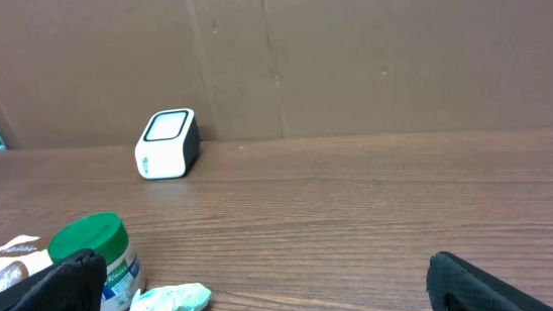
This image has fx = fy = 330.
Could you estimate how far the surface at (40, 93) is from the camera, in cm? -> It's about 80.9 centimeters away.
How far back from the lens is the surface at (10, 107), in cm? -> Depth: 87.3 centimeters.
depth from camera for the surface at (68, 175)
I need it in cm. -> It's roughly 65.7 centimeters from the lens.
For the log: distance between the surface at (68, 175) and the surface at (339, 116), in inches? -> They're about 21.9 inches apart.
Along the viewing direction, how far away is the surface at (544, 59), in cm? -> It's 50.2 centimeters away.
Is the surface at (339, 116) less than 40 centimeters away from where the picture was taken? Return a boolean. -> False
